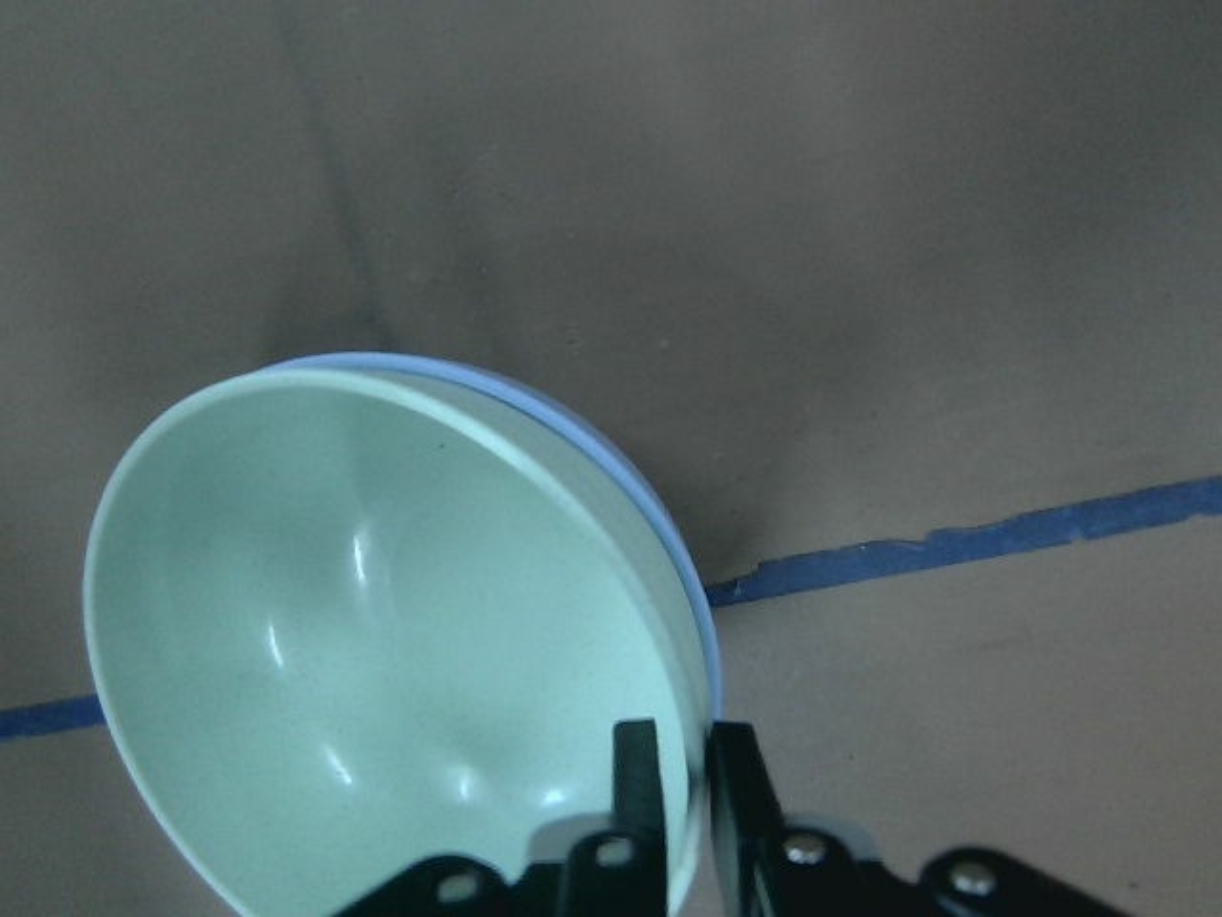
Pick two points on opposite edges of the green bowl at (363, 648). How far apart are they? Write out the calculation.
Real span ≈ 13.2 cm
Opposite edges: (86, 635), (715, 635)
Apparent span = 715 - 86 = 629 px
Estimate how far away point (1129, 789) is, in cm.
23.2
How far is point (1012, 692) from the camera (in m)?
0.229
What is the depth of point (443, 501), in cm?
21.4
